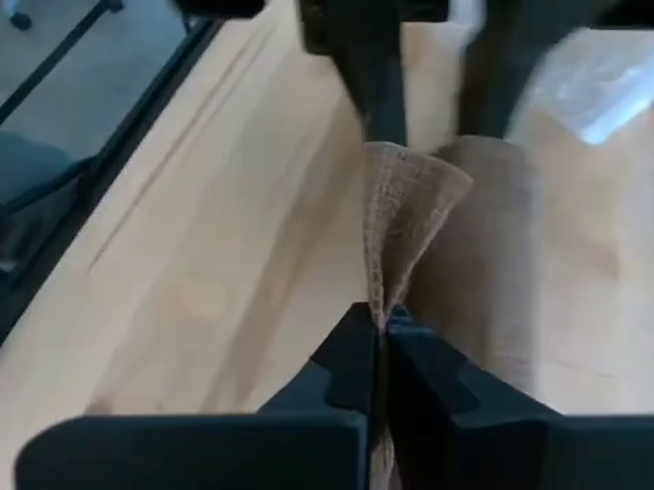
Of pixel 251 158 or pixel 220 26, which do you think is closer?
pixel 251 158

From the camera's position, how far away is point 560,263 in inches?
6.40

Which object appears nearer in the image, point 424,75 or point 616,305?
point 616,305

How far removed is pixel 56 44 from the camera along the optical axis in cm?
168.7

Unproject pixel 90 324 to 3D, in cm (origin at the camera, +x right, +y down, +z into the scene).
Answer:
(-9.7, 3.3, 18.2)

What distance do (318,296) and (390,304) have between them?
0.077 metres

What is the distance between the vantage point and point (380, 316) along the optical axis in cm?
9.5

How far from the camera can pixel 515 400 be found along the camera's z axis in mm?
61

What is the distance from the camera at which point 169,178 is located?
0.216 meters

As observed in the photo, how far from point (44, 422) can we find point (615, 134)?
0.847ft

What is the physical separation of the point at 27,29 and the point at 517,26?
2221 mm

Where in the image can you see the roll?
(492,259)

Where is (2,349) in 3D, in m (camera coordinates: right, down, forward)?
(-0.134, 0.043, 0.182)

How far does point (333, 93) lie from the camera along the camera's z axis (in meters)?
0.229

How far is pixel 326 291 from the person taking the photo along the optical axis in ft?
0.566

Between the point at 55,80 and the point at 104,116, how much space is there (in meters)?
0.330

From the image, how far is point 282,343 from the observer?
164 millimetres

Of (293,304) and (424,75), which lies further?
(424,75)
